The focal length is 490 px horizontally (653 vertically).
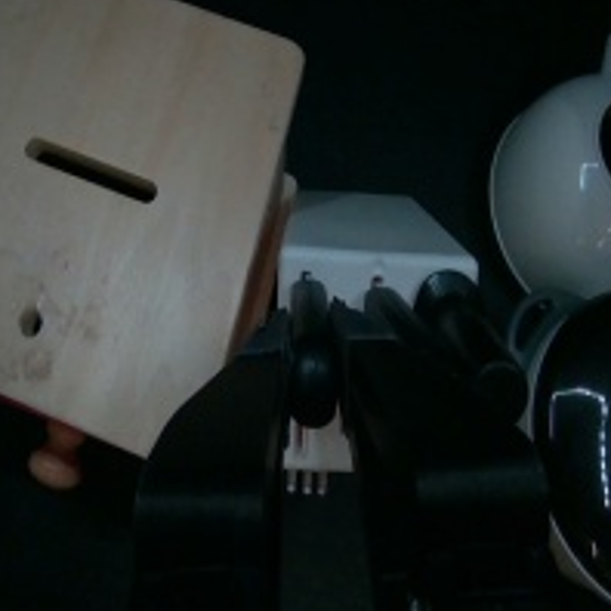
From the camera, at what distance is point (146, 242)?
0.660ft

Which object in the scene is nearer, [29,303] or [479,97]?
[29,303]

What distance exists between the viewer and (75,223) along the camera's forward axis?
0.200 metres

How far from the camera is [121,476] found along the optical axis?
0.289 metres

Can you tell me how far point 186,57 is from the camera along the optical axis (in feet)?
0.722

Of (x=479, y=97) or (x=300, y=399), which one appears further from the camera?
(x=479, y=97)

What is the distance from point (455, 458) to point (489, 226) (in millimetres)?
284

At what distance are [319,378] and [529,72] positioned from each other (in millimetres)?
325

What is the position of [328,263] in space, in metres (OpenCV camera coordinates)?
(0.009, -0.012, 0.182)

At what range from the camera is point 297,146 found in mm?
337

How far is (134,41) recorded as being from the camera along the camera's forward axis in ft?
0.722

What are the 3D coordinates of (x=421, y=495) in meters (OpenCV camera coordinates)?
(0.017, 0.021, 0.074)

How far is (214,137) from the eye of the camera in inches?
8.38

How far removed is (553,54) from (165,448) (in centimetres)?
39.5

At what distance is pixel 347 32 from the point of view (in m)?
0.361

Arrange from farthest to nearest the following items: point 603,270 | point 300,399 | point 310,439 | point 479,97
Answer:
1. point 479,97
2. point 603,270
3. point 310,439
4. point 300,399

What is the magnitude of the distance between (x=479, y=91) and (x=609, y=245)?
129 mm

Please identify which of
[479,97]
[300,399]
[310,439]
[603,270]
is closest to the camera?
[300,399]

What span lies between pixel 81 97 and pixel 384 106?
0.698 ft

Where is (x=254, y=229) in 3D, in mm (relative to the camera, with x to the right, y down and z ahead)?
(-22, -24, 206)

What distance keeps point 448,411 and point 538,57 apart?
0.356 metres

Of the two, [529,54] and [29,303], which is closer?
[29,303]

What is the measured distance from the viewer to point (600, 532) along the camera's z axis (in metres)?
0.240
